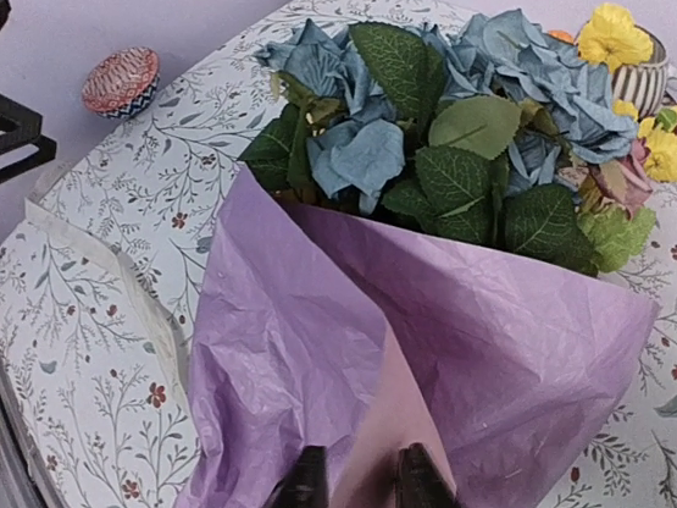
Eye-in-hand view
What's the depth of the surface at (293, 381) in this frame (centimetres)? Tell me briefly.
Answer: The range from the camera to the surface at (293, 381) is 20.2 centimetres.
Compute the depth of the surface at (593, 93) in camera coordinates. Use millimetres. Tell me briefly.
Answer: The camera sees the surface at (593, 93) at a depth of 171 millimetres.
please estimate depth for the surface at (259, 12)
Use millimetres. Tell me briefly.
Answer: Measured from the camera, the surface at (259, 12) is 618 millimetres away.
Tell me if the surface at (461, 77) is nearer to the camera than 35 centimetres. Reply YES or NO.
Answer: YES
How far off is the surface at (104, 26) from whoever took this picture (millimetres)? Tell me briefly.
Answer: Looking through the camera, the surface at (104, 26) is about 450 millimetres away.
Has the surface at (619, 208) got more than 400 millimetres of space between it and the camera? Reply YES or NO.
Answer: NO
